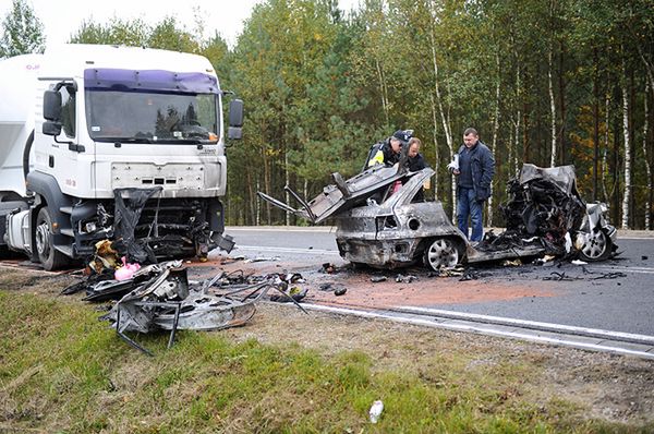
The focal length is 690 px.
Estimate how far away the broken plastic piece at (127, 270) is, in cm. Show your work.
Edge pixels: (126, 257), (115, 279)
Physical span ≈ 30.3 cm
Apparent span = sqrt((126 - 115)^2 + (279 - 257)^2) = 25 px
Depth = focal length * physical span / apparent span = 690 * 30.3 / 25 = 836.3 cm
